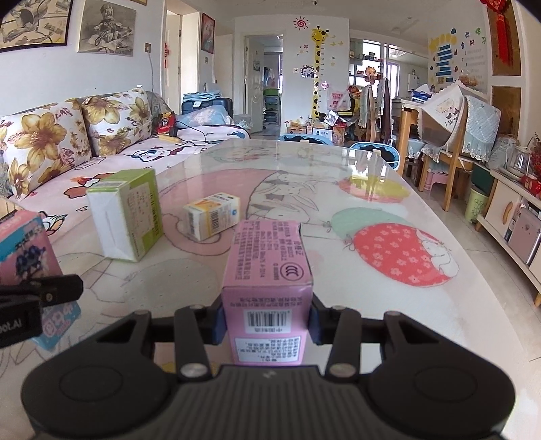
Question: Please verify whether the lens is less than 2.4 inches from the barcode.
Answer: No

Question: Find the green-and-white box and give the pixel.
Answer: (125, 216)

